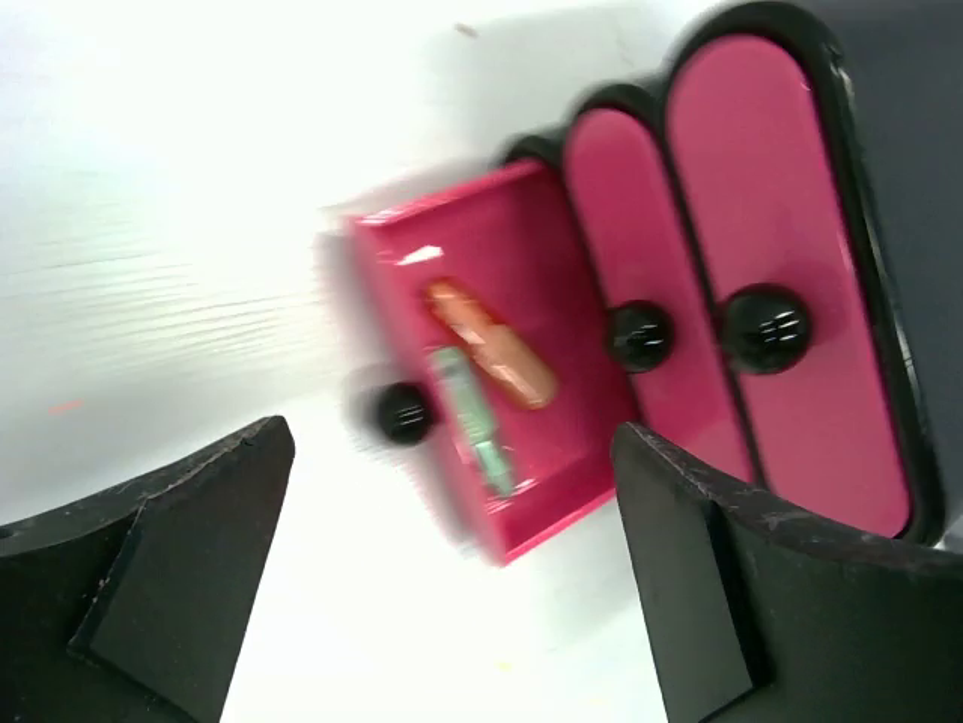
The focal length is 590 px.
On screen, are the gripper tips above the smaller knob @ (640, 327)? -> no
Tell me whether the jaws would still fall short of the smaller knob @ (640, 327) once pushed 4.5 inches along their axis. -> no
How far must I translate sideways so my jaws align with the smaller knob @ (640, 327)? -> right by 2.9 inches
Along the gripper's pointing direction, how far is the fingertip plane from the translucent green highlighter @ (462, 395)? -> ~3.5 inches
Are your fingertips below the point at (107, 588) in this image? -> no
